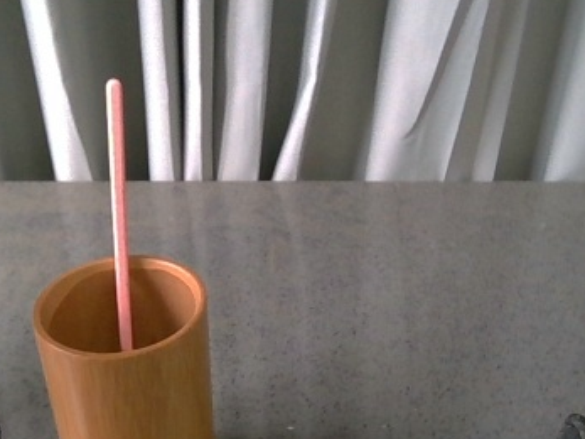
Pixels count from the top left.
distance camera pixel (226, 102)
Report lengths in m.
~0.668m
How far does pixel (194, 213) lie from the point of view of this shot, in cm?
~64.7cm
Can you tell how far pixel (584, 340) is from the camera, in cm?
~50.2cm
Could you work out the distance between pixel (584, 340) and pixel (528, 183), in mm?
~261mm
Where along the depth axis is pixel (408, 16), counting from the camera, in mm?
~634mm
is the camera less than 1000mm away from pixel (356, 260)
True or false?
True
